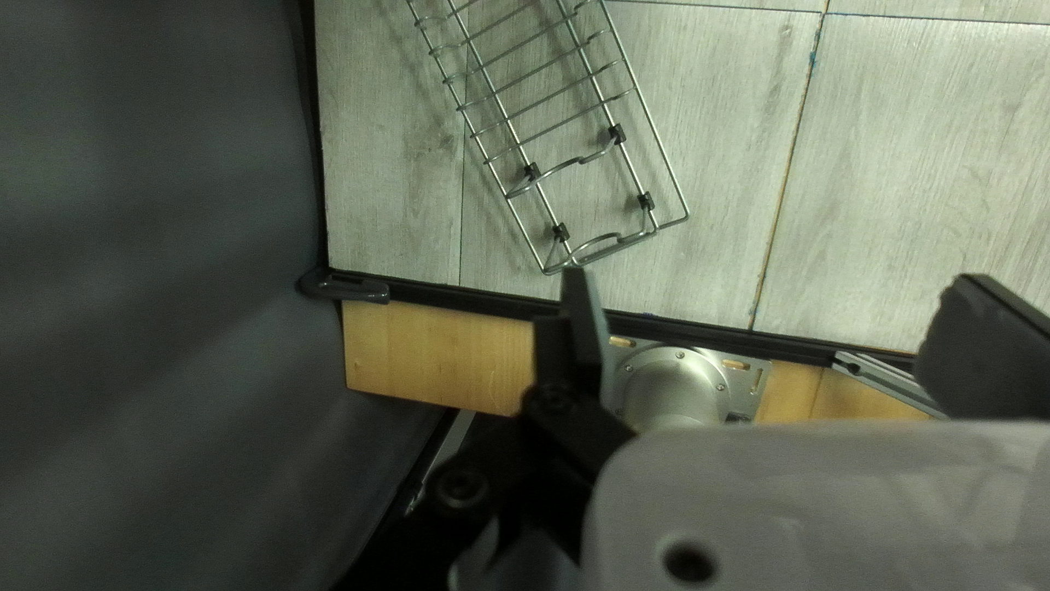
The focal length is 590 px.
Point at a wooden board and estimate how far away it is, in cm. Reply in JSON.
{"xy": [916, 204], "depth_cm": 53.0}
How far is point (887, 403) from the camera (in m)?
0.600
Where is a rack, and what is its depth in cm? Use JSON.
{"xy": [541, 40], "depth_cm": 54.6}
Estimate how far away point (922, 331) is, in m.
0.567
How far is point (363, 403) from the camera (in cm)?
77.2
